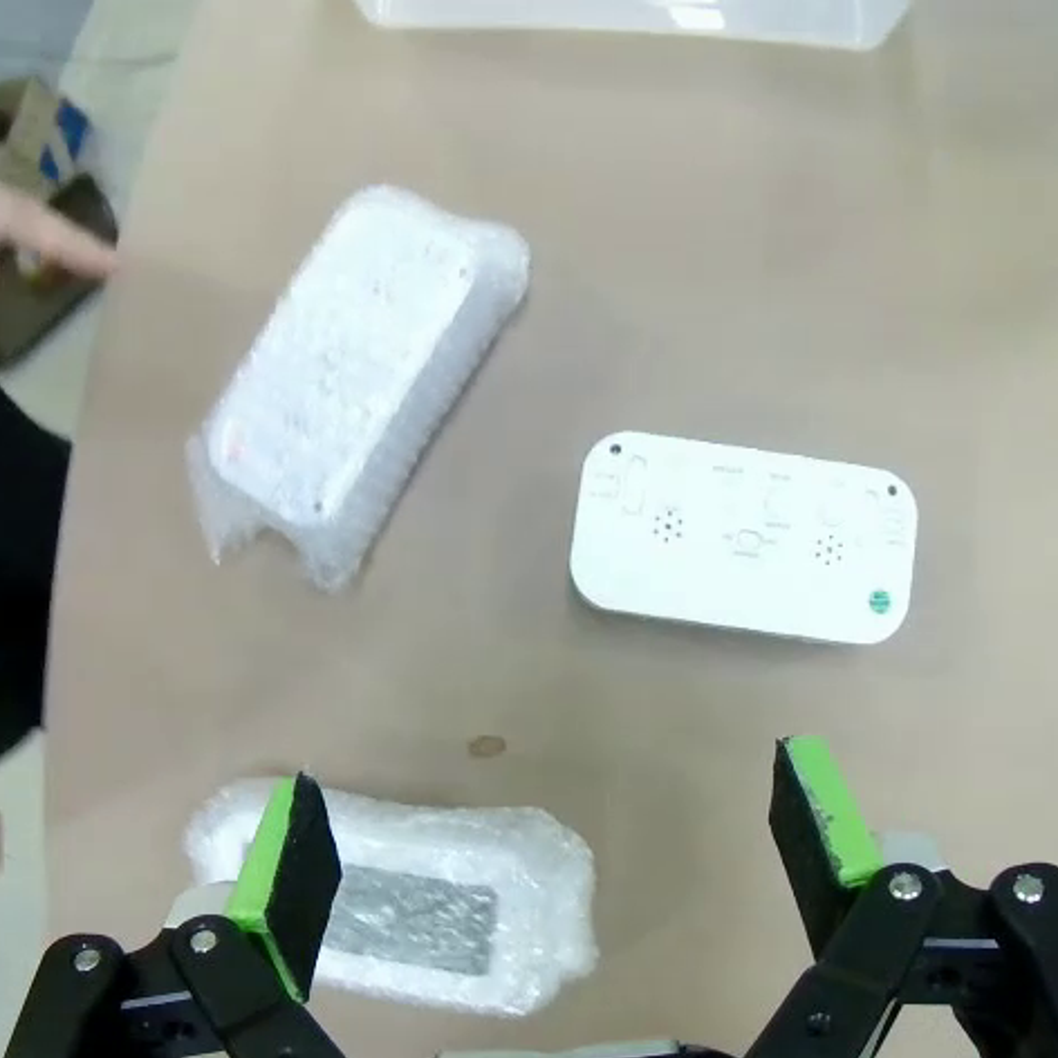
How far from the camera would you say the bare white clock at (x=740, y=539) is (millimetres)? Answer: That's 302 mm.
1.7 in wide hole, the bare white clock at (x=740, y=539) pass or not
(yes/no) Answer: no
